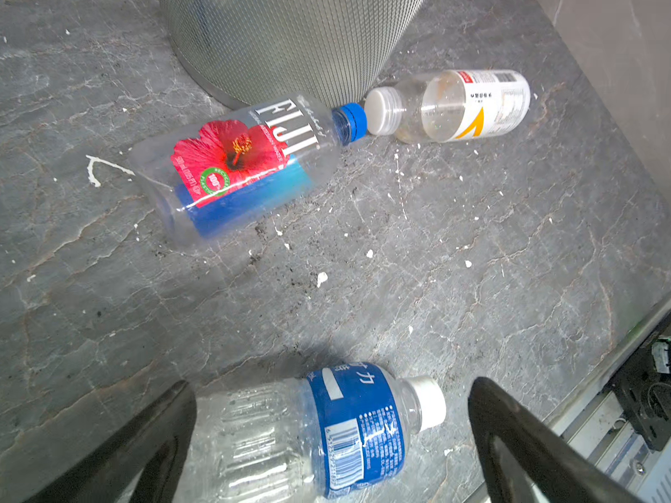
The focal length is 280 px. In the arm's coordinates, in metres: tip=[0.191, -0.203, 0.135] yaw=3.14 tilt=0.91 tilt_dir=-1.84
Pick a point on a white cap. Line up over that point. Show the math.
White cap: at (424, 385)
Where the gripper would land: (289, 386)
Offset right in the picture: about 0.092 m
Offset up in the picture: about -0.001 m
Picture right, in the arm's axes = (cos(yaw), sin(yaw)) = (cos(3.14), sin(3.14)) = (-1.000, 0.002)
Picture up, in the arm's axes = (-sin(yaw), cos(yaw)) = (-0.002, -1.000)
Move = offset right * picture right + offset up * picture up = 0.092 * (-1.000, 0.002) + (-0.001) * (-0.002, -1.000) = (-0.092, 0.001) m
Goal = tip + move = (0.191, -0.203) + (-0.092, 0.001) = (0.099, -0.202) m
Length of the move = sqrt((-0.092)^2 + 0.001^2) = 0.092 m
Lined up to begin with (within 0.02 m)? 0.092 >= 0.02, so no
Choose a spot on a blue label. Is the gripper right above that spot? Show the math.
Blue label: at (357, 413)
Where the gripper would land: (289, 386)
Offset right in the picture: about 0.035 m
Offset up in the picture: about -0.012 m
Picture right, in the arm's axes = (cos(yaw), sin(yaw)) = (cos(3.14), sin(3.14)) = (-1.000, 0.002)
Picture up, in the arm's axes = (-sin(yaw), cos(yaw)) = (-0.002, -1.000)
Move = offset right * picture right + offset up * picture up = 0.035 * (-1.000, 0.002) + (-0.012) * (-0.002, -1.000) = (-0.035, 0.012) m
Goal = tip + move = (0.191, -0.203) + (-0.035, 0.012) = (0.156, -0.191) m
Length of the move = sqrt((-0.035)^2 + 0.012^2) = 0.037 m
Lined up (within 0.02 m)? 0.037 >= 0.02, so no
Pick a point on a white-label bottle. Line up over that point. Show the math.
White-label bottle: at (452, 105)
Where the gripper would land: (289, 386)
Offset right in the picture: about 0.144 m
Offset up in the picture: about 0.229 m
Picture right, in the arm's axes = (cos(yaw), sin(yaw)) = (cos(3.14), sin(3.14)) = (-1.000, 0.002)
Picture up, in the arm's axes = (-sin(yaw), cos(yaw)) = (-0.002, -1.000)
Move = offset right * picture right + offset up * picture up = 0.144 * (-1.000, 0.002) + 0.229 * (-0.002, -1.000) = (-0.144, -0.229) m
Goal = tip + move = (0.191, -0.203) + (-0.144, -0.229) = (0.047, -0.432) m
Length of the move = sqrt((-0.144)^2 + (-0.229)^2) = 0.271 m
Lined up to begin with (within 0.02 m)? 0.271 >= 0.02, so no
